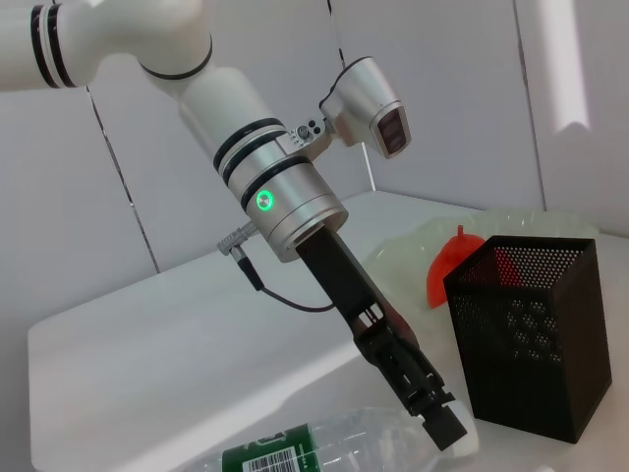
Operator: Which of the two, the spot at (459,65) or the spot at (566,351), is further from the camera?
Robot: spot at (459,65)
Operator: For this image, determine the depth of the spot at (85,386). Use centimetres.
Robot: 63.7
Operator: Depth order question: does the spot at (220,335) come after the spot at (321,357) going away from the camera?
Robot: Yes.
